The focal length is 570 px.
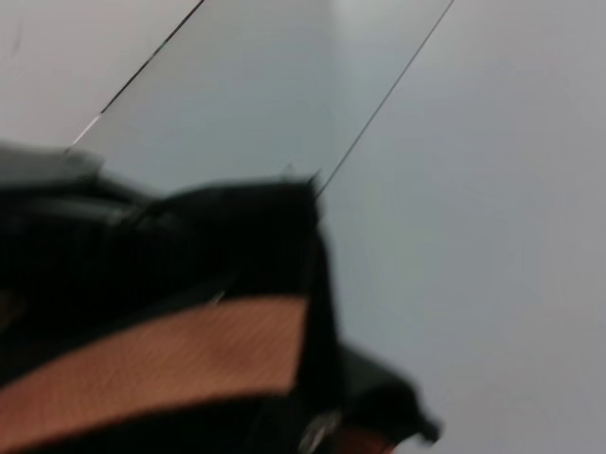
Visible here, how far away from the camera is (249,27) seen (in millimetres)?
907

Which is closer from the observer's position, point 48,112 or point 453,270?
point 453,270

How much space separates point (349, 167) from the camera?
71.9 cm

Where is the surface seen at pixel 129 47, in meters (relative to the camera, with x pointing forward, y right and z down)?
(0.915, -0.285, -0.286)

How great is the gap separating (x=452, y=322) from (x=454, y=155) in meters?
0.21

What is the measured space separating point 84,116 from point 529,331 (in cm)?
71.2

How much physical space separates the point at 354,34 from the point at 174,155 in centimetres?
31.4

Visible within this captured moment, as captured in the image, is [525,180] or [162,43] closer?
[525,180]

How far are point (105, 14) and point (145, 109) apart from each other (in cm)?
14.7

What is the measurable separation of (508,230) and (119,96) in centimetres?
63.6

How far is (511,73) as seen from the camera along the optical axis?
28.73 inches

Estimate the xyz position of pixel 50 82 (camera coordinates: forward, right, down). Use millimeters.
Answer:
(835, -373, -210)

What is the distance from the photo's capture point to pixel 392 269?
0.63m

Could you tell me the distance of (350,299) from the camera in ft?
2.04

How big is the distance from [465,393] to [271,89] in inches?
19.77

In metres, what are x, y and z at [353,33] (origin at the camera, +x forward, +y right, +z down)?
(0.838, 0.064, -0.284)

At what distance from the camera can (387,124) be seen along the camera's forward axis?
0.74 meters

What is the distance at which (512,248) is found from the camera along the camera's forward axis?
602 mm

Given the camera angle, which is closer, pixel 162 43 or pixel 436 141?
pixel 436 141

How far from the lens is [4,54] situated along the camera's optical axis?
30.31 inches

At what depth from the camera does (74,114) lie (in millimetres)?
882
